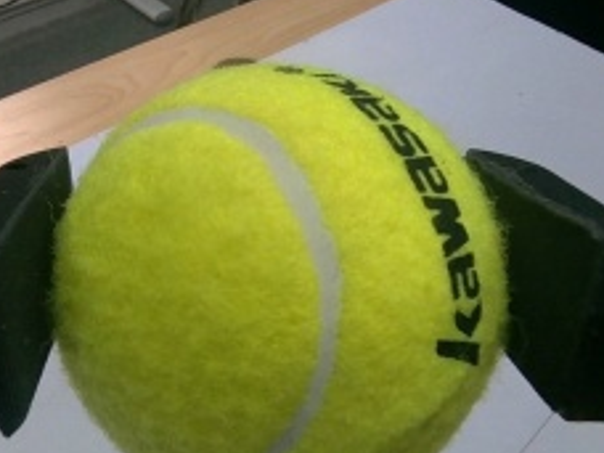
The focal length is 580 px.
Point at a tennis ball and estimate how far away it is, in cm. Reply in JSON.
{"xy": [279, 268], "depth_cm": 7.3}
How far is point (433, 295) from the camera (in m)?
0.08
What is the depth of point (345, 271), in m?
0.07
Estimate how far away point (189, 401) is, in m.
0.08
